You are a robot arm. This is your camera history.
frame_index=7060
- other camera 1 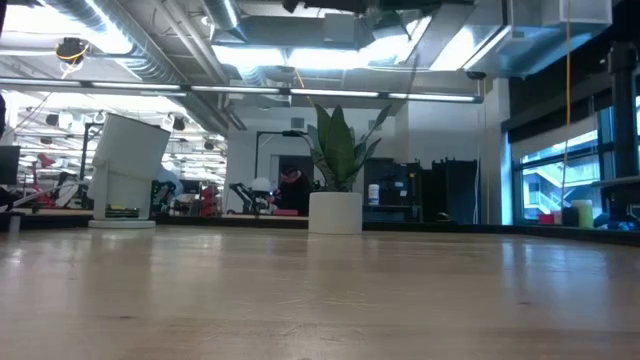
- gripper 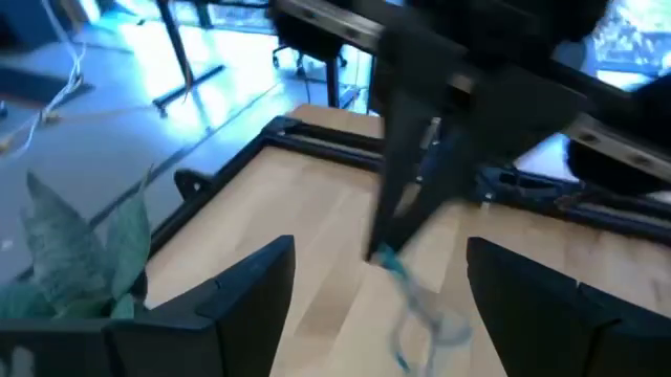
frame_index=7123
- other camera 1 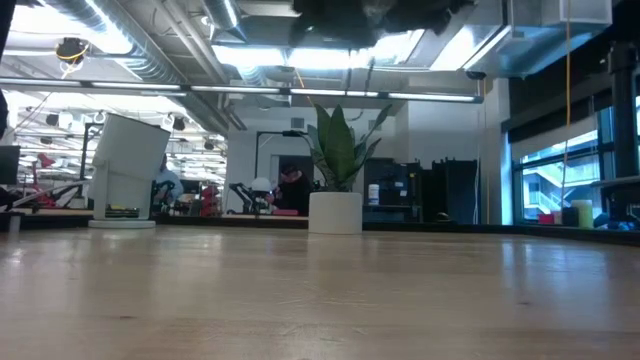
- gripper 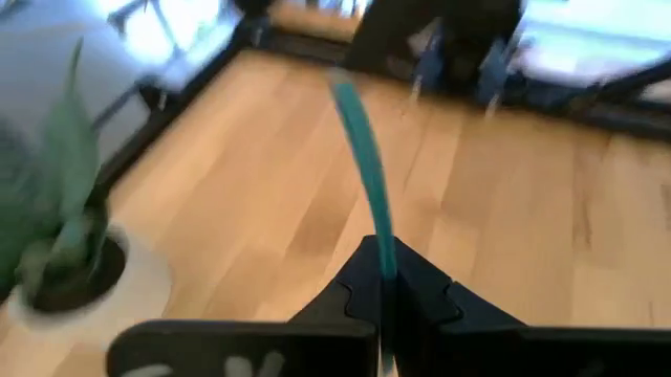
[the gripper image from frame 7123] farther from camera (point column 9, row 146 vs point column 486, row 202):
point column 486, row 202
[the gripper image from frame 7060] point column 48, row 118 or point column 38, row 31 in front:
point column 48, row 118
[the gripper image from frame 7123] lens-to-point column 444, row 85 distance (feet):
1.6
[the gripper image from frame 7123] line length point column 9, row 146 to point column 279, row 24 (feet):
1.6
